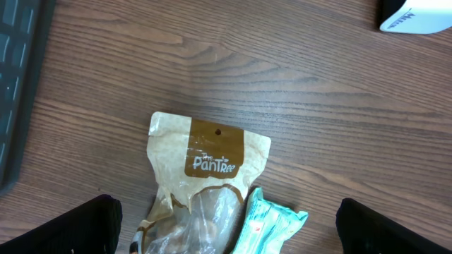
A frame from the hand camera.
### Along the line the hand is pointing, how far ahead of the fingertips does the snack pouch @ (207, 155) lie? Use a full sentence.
In the gripper's forward direction, the gap from the tips to the snack pouch @ (207, 155) measures 5.6in.

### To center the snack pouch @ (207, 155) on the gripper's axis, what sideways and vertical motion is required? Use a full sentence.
The in-plane displacement from the gripper axis to the snack pouch @ (207, 155) amounts to 0.8in to the left and 2.6in down.

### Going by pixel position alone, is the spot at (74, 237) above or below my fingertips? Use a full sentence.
In the picture, the spot at (74, 237) is below the fingertips.

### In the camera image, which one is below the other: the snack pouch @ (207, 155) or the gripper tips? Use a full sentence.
The gripper tips appear below the snack pouch @ (207, 155) in the camera image.

